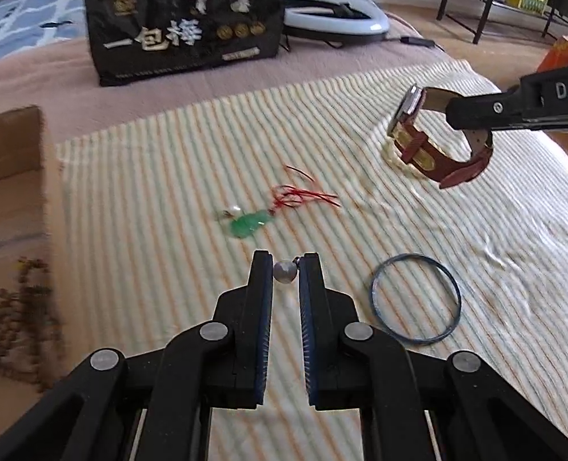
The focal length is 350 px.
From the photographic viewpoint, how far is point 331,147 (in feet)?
1.006

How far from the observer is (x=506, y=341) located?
0.684ft

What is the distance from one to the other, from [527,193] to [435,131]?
123mm

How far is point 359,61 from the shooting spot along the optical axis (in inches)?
16.95

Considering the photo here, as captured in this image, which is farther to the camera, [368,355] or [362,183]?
[362,183]

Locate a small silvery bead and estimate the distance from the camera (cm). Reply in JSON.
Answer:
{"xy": [284, 272], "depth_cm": 12.1}

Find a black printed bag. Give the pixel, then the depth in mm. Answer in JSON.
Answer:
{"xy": [184, 13], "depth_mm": 324}

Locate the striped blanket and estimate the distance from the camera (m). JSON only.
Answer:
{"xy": [510, 271], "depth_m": 0.246}

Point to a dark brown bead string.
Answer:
(13, 328)

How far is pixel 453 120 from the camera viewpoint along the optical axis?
6.70 inches

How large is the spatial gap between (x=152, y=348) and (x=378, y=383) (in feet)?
0.516

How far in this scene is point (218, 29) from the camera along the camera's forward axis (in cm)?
34.9

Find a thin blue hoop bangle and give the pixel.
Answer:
[416, 299]

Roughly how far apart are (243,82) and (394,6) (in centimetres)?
183.5

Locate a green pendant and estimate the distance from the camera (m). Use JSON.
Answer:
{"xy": [250, 226], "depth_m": 0.248}

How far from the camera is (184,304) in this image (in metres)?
0.208

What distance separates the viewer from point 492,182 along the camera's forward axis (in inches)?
11.99

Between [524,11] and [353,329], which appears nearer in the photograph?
[353,329]

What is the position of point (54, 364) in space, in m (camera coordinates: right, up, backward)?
(-0.132, -0.084, -0.163)

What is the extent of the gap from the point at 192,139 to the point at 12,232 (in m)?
0.175

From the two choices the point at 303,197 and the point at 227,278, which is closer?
the point at 227,278

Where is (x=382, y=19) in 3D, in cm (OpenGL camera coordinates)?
(16.2, 33.5, -47.8)

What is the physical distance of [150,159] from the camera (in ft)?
0.908
